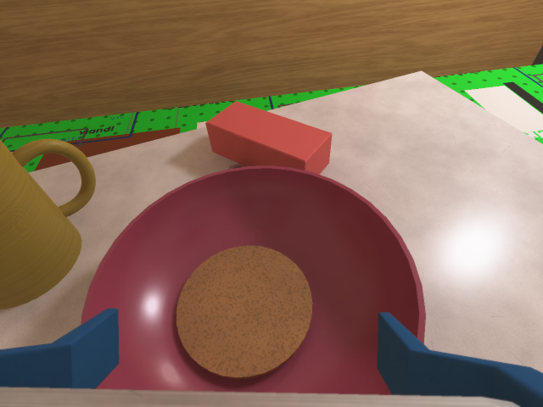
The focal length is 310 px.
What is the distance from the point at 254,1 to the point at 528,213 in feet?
1.632

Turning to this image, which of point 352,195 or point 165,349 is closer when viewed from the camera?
point 165,349

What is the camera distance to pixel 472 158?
29.1 centimetres

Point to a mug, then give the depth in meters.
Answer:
(36, 224), 0.202 meters

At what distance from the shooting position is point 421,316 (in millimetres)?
149

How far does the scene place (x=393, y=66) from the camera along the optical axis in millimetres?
633

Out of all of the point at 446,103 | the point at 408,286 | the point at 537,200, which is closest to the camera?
the point at 408,286

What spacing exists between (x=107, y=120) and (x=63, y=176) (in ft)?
0.331

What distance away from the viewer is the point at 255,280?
207 millimetres

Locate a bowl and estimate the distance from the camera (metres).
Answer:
[282,220], 0.235 metres

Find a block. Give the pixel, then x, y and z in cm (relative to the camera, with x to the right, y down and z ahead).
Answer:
(268, 139), at (-0.3, -5.5, 26.8)

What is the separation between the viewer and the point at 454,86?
383 mm

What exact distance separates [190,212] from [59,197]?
15.0cm

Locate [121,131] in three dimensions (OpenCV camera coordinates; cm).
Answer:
(-17.3, -8.3, 35.8)

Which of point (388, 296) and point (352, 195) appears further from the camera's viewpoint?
point (352, 195)

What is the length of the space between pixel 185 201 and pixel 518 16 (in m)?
0.738

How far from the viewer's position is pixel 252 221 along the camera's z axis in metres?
0.237

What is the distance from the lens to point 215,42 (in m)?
0.557

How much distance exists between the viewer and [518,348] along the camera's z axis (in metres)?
0.180

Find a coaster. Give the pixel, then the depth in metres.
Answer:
[244, 312], 0.193 metres

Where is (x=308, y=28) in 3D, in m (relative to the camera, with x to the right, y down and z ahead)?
(0.067, -0.316, 0.559)
